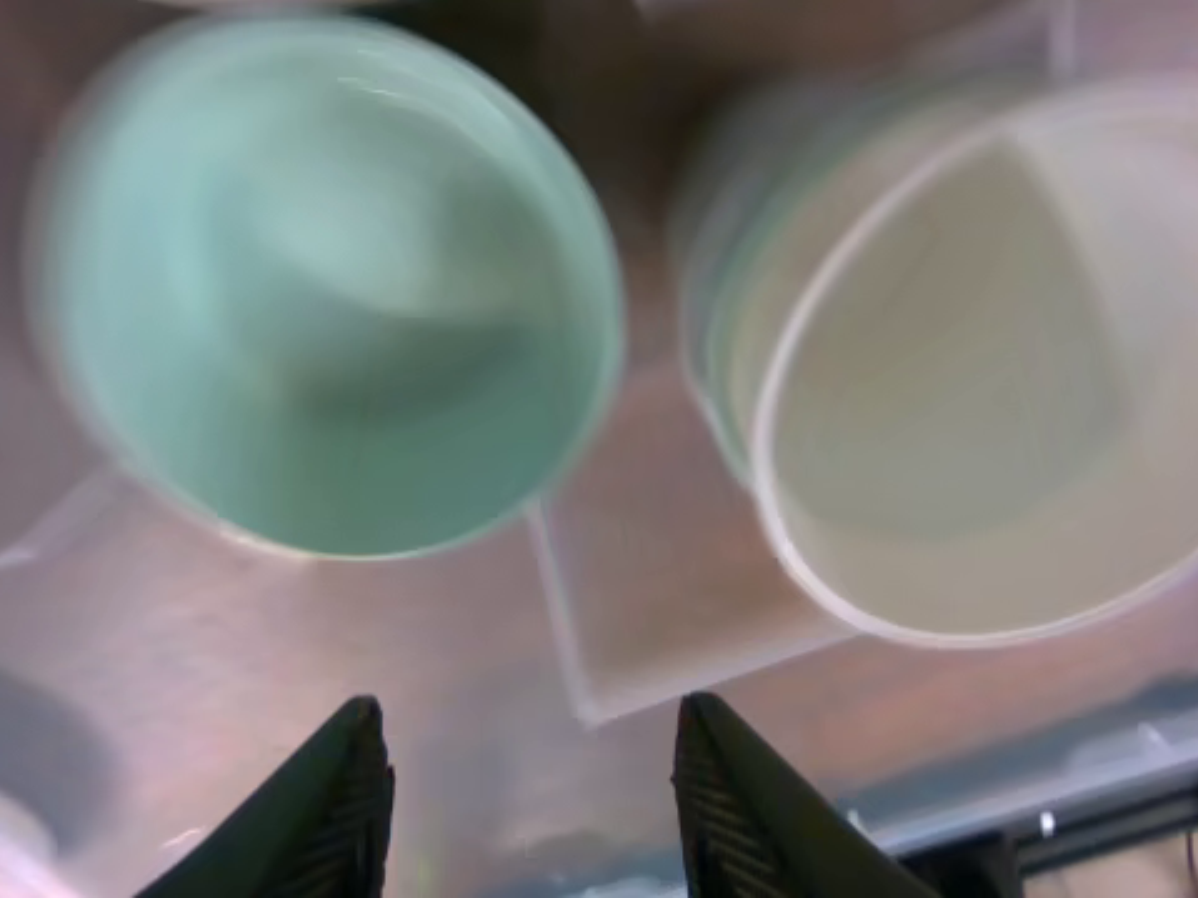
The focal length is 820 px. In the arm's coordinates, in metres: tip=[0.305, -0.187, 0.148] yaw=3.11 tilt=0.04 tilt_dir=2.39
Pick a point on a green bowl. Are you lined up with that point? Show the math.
Green bowl: pixel (323, 271)
Going straight down, the gripper lands at: (524, 320)
Offset right in the image ≈ -0.055 m
Offset up in the image ≈ 0.013 m
Image right, in the arm's axes = (cos(yaw), sin(yaw)) = (cos(3.11), sin(3.11)) = (-1.000, 0.032)
Image up, in the arm's axes = (-sin(yaw), cos(yaw)) = (-0.032, -1.000)
Move = offset right × image right + offset up × image up = -0.055 × (-1.000, 0.032) + 0.013 × (-0.032, -1.000) = (0.055, -0.015) m
Target = tip + move = (0.305, -0.187) + (0.055, -0.015) = (0.360, -0.202) m
Distance to move = √(0.055² + (-0.015)²) = 0.057 m
Lined up (within 0.02 m)? 0.057 ≥ 0.02, so no
